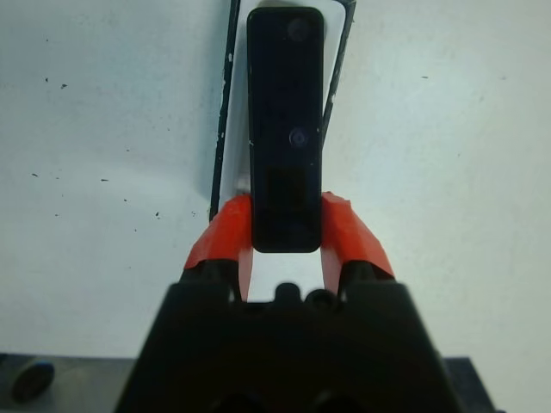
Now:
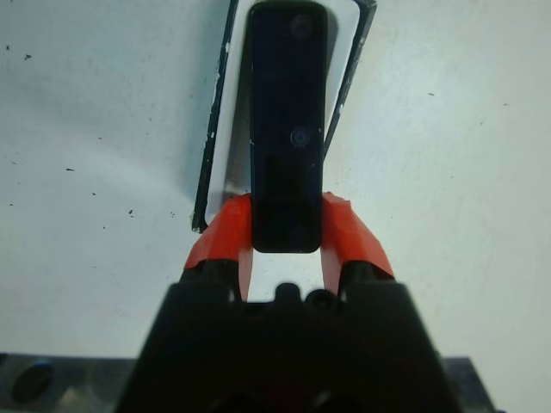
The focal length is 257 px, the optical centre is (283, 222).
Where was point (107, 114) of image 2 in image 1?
[131, 129]
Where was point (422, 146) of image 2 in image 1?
[423, 128]
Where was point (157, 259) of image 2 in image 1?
[183, 257]
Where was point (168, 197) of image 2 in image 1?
[188, 198]
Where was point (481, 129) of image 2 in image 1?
[482, 105]
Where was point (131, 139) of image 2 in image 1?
[153, 149]
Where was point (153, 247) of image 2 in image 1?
[178, 246]
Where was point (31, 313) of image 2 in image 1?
[75, 315]
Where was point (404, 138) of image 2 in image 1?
[403, 122]
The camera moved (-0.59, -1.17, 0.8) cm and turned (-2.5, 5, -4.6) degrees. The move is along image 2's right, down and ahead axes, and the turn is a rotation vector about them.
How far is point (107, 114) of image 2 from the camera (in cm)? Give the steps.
Same point in image 1: (131, 129)
Lens distortion: small
Corrected for the turn = (131, 129) rotated by (2.5, -5, 4.6) degrees = (105, 96)
Disparity in y = 96 - 114 = -18 px
Pixels from centre = 96 - 222 = -126 px
Depth = (focal length · move down - pixels from centre · move ahead) / disparity = (257 · (-1.17) - (-126) · 0.8) / (-18) = (-300.69 - (-100.8)) / (-18) = -199.89 / (-18) = 11.1 cm
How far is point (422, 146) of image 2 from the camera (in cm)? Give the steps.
Same point in image 1: (423, 128)
Lens distortion: small
Corrected for the turn = (423, 128) rotated by (2.5, -5, 4.6) degrees = (404, 130)
Disparity in x = 404 - 422 = -18 px
Pixels from centre = 404 - 283 = 121 px
Depth = (focal length · move right - pixels from centre · move ahead) / disparity = (257 · (-0.59) - 121 · 0.8) / (-18) = (-151.63 - 96.8) / (-18) = -248.43 / (-18) = 13.8 cm
